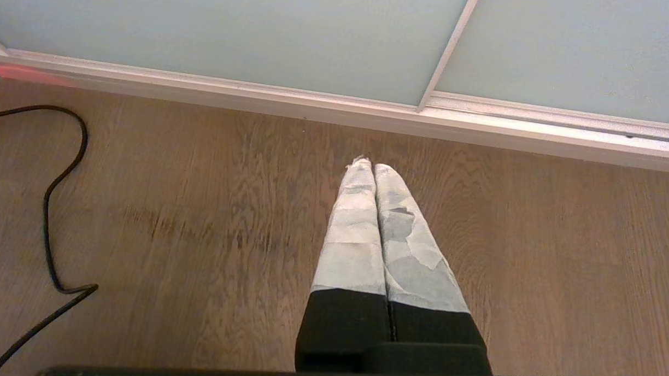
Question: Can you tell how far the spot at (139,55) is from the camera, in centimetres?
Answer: approx. 66.8 cm

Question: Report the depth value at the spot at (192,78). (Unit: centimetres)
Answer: approx. 69.7 cm

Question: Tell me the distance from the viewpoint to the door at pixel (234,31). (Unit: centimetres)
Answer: approx. 56.3 cm

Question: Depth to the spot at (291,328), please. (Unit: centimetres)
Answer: approx. 61.1 cm

